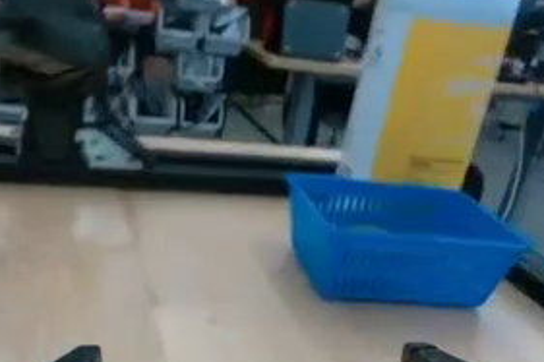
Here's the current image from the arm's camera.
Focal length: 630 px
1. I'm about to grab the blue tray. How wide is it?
approximately 16.0 cm
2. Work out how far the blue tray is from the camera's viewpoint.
approximately 41.4 cm
